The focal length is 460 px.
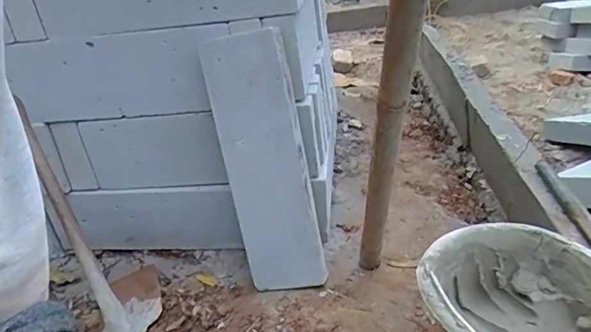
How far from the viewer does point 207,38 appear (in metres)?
1.059

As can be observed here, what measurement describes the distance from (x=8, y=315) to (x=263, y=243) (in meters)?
0.898

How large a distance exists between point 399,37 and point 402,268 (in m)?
0.695

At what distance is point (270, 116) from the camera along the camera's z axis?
1.061 m

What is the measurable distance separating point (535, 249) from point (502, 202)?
0.626 meters

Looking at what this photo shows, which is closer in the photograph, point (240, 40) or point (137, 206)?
point (240, 40)

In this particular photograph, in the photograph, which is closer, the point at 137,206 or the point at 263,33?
the point at 263,33

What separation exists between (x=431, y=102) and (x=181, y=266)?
1.566m

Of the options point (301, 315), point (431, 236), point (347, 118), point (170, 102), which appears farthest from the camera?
point (347, 118)

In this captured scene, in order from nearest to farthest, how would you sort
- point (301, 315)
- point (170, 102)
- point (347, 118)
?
point (301, 315)
point (170, 102)
point (347, 118)

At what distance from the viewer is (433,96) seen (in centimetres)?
233.2

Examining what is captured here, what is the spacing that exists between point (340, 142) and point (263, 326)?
108.2 centimetres

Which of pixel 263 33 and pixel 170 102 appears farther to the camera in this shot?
pixel 170 102

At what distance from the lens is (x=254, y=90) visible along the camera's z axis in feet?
3.471

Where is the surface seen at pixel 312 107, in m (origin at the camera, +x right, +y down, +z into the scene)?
(0.045, -0.154, 1.193)

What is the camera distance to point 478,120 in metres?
1.467

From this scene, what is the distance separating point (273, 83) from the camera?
1026 mm

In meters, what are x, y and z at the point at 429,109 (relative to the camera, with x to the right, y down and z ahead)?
(0.683, -0.289, 2.315)

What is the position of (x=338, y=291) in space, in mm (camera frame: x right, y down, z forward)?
(105, 305, 1107)

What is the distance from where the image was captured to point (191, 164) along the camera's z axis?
1191mm

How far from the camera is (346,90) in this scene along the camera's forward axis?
2514 millimetres

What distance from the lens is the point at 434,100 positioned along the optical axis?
2302 millimetres

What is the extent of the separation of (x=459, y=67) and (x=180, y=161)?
133.7cm
